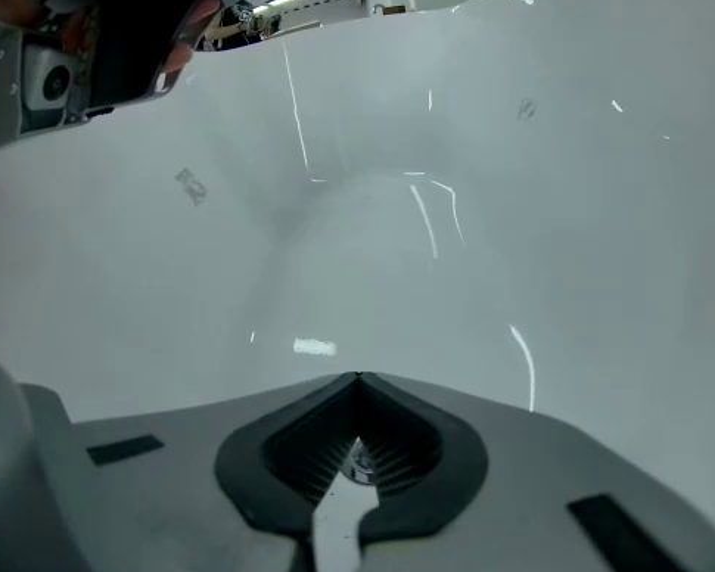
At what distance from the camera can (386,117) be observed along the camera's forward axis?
0.566m

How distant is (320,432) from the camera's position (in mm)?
83

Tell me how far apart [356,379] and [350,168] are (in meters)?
0.673

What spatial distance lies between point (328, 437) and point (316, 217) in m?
0.507

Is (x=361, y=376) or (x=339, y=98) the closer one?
(x=361, y=376)

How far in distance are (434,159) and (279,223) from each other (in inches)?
17.82

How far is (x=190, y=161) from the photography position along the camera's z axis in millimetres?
286

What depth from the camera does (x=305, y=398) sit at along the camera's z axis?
8.6 cm

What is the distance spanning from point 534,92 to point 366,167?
1.697 ft

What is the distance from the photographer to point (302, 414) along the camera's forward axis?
0.075 meters

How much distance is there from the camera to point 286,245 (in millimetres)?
489

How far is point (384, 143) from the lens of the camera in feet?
1.991

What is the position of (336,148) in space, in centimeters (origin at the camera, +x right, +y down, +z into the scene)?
(-6.8, -42.9, 61.7)

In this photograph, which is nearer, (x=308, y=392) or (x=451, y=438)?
(x=451, y=438)

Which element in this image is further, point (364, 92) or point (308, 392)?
point (364, 92)

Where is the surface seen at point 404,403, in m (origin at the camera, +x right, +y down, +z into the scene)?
(0.017, 0.044, 0.078)

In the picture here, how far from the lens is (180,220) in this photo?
0.264m
